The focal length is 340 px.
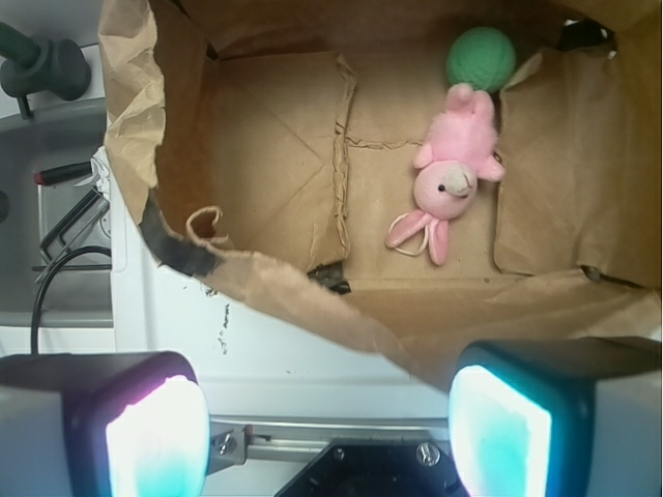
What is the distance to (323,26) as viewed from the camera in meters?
0.214

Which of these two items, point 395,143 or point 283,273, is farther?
point 395,143

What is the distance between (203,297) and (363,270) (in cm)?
11.4

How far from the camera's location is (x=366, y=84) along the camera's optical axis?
0.742 ft

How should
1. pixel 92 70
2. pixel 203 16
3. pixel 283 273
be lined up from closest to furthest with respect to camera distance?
pixel 283 273 < pixel 203 16 < pixel 92 70

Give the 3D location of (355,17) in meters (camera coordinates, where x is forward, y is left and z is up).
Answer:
(0.209, -0.026, 0.149)

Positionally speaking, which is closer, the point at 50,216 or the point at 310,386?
the point at 310,386

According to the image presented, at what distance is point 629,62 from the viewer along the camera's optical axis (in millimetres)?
170

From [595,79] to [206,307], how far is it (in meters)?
0.299

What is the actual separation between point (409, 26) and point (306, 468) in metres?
0.306

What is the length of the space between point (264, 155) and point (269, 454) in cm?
21.2

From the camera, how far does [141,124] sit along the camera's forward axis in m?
0.122

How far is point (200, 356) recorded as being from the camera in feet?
0.801

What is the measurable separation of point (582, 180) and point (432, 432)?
195mm

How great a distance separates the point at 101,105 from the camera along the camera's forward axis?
0.265m

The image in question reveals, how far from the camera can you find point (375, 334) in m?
0.101

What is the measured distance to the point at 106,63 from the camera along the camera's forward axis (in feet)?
0.401

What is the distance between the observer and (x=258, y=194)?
230 millimetres

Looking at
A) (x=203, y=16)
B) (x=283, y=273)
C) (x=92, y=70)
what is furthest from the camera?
(x=92, y=70)

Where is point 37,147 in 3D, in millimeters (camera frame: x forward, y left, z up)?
(319, 277, 106)

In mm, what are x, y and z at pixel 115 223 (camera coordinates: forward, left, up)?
(249, 148, 23)

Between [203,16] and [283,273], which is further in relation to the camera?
[203,16]

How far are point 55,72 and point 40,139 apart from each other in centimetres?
10.7
